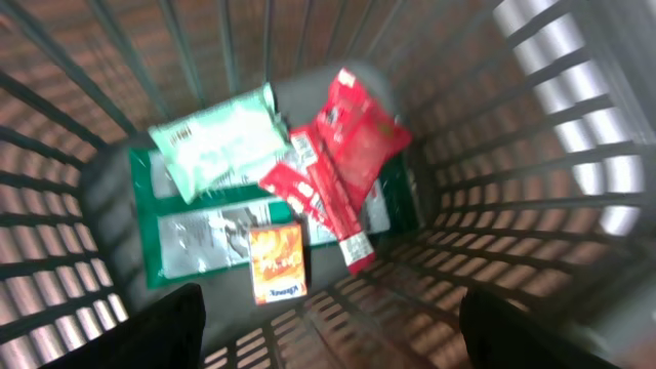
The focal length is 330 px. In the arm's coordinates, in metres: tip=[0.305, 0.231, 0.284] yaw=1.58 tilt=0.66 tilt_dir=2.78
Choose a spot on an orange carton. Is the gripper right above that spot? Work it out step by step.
Orange carton: pixel (277, 242)
Where the gripper would land: (263, 255)
Error right in the image ~ 0.012 m
Error up in the image ~ 0.013 m
Image right, in the arm's axes = (cos(yaw), sin(yaw)) = (cos(1.58), sin(1.58)) = (-0.009, 1.000)
Image up, in the arm's axes = (-sin(yaw), cos(yaw)) = (-1.000, -0.009)
Move = error right * image right + error up * image up = 0.012 * (-0.009, 1.000) + 0.013 * (-1.000, -0.009) = (-0.013, 0.012) m
Goal = tip + move = (0.305, 0.231) + (-0.013, 0.012) = (0.292, 0.243) m
Distance to move = sqrt((-0.013)**2 + 0.012**2) = 0.018 m
Lined up (within 0.02 m)? 0.018 < 0.02, so yes
